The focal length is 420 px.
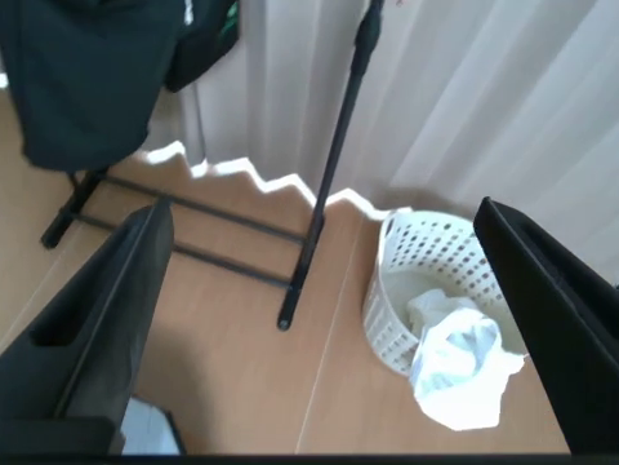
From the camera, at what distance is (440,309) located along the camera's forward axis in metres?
1.159

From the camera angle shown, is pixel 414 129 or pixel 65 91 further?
pixel 414 129

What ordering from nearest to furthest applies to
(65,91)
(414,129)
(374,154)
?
(65,91) → (414,129) → (374,154)

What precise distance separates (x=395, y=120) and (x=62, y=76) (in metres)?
0.804

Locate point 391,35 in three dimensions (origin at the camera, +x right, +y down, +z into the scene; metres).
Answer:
(0.180, -0.433, 0.932)

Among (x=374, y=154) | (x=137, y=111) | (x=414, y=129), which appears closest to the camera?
(x=137, y=111)

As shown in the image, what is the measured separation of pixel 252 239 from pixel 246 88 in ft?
1.515

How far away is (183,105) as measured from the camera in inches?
45.76

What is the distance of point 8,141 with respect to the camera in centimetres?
140.0

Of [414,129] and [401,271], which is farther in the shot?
[401,271]

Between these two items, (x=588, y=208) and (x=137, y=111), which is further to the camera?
(x=588, y=208)

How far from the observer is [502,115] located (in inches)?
39.23

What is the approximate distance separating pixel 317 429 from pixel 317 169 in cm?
76.2

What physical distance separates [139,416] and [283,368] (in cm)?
44.3

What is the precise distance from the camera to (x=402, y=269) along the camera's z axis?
130.0cm

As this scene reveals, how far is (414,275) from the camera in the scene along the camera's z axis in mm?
1316

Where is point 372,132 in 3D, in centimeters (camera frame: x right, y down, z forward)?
(17.9, -28.6, 121.6)

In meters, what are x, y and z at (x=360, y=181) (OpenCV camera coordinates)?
(0.168, -0.169, 1.407)

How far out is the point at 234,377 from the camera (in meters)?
1.135

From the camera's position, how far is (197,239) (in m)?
1.319

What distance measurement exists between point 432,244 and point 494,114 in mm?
378

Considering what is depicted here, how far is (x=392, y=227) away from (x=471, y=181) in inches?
12.85

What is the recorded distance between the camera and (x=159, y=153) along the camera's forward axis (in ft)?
4.780
